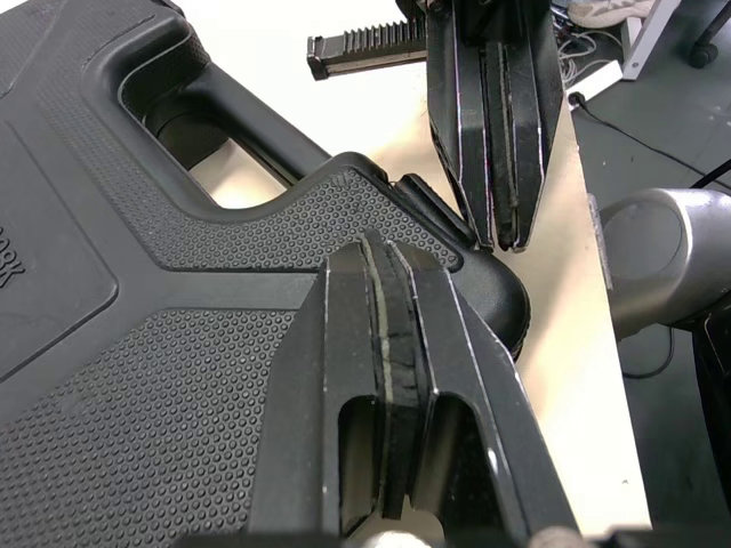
(1) From the camera's point of view, which is nearer: the spot at [318, 296] or the spot at [476, 151]?
Solution: The spot at [318, 296].
(2) What distance separates the spot at [235, 301] from the camera (centimeters)?
Solution: 10.9 centimeters.
(3) How far away from the viewer does the spot at [425, 505] sit (centimeters)?
Solution: 6.3 centimeters.
